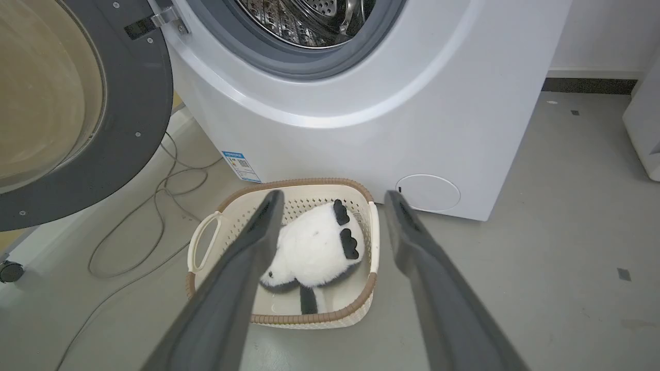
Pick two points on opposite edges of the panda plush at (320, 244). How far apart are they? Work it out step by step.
Actual span ≈ 18.7 cm
Opposite edges: (289, 290), (346, 208)
Span in the image = √((346 - 289)² + (290 - 208)²) = 100 px
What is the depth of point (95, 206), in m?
0.875
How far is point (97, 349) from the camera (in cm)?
51.7
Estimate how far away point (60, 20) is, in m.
0.293
